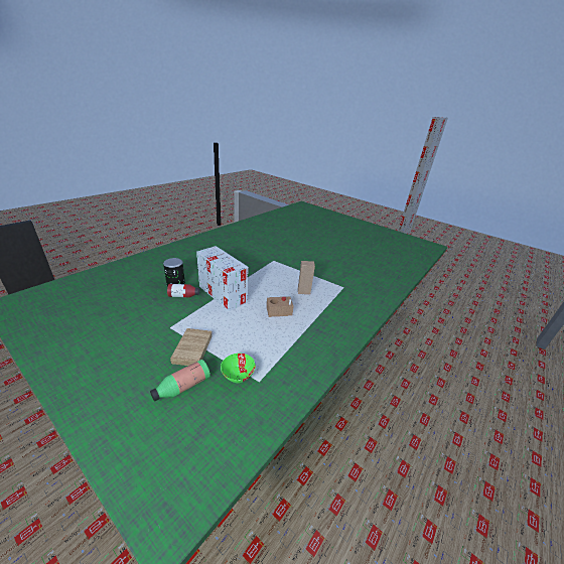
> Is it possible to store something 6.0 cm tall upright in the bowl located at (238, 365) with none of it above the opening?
No.
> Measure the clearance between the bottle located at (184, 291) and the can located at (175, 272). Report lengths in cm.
1.8
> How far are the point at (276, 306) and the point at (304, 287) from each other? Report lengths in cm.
19.9
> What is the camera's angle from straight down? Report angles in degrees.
58
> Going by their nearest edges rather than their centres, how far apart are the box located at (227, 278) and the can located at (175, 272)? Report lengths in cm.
6.3
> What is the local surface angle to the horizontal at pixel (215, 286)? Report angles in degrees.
90
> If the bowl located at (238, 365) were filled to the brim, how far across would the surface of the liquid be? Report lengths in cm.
9.8
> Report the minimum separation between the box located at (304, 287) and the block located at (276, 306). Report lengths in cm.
9.7
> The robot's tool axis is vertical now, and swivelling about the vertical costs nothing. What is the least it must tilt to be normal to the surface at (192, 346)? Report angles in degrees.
0
